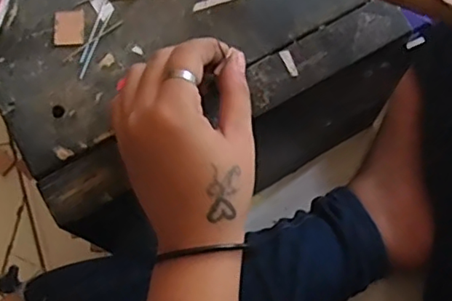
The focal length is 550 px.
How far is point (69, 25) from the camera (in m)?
0.356
